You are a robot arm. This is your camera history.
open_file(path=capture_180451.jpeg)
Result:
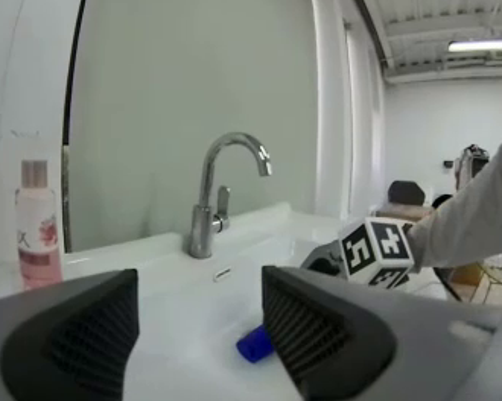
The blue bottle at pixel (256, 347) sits 39.7 cm from the camera.
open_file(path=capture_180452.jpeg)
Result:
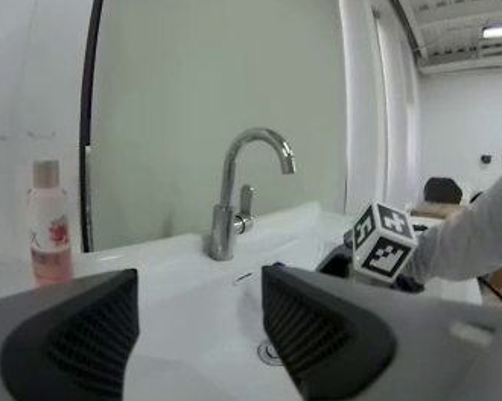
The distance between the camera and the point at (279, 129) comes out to 85.8 cm.
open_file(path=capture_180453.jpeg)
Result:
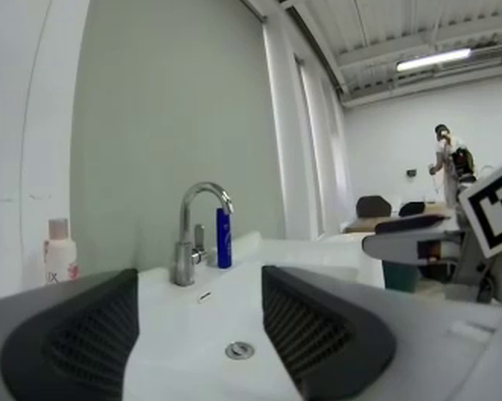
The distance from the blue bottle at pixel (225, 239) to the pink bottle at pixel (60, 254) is 45.9 cm.
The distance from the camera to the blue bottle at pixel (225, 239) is 67.5 cm.
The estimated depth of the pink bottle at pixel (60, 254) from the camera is 26.2 cm.
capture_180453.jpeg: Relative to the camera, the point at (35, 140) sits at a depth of 28.8 cm.
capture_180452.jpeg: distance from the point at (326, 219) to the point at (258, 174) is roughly 28.5 cm
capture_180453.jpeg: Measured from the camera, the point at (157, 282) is 52.3 cm away.
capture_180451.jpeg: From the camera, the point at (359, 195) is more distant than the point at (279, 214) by 166.2 cm.
